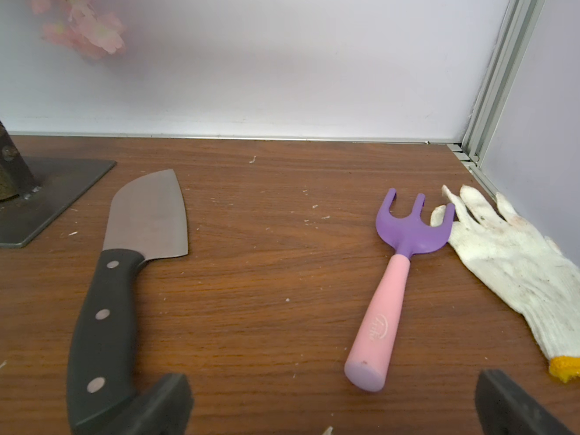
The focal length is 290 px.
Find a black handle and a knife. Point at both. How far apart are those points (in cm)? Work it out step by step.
Black handle: pixel (100, 367), depth ≈ 17.2 cm
Knife: pixel (146, 219), depth ≈ 30.0 cm
Gap across the image ≈ 9.2 cm
Depth gap = 30.0 − 17.2 = 12.8 cm
Total distance = √(gap across the image² + depth gap²) = √(9.2² + 12.8²) = 15.8 cm
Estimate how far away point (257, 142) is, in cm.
46.7
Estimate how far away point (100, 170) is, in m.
0.368
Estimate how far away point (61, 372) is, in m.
0.188
